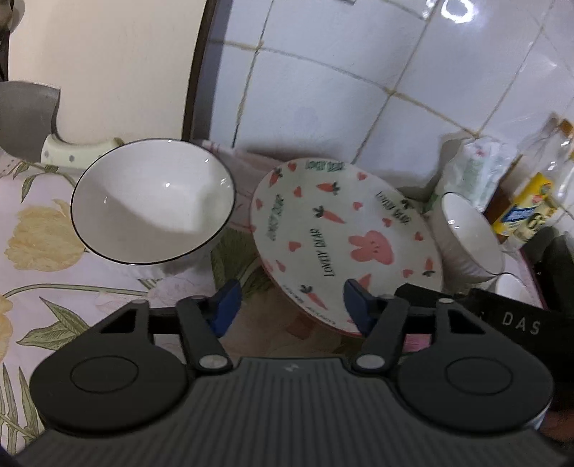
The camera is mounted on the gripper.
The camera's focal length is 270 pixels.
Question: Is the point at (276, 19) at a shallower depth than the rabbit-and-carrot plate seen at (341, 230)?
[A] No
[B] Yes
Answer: B

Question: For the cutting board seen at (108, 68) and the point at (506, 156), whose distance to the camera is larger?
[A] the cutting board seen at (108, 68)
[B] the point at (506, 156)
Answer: B

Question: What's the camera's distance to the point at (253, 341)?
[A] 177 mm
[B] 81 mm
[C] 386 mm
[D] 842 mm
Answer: A

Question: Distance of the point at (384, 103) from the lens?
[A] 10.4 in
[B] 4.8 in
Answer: A

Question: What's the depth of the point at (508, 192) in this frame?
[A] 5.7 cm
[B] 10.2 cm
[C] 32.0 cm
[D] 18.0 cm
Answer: C

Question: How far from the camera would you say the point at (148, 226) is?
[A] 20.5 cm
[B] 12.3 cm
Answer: A

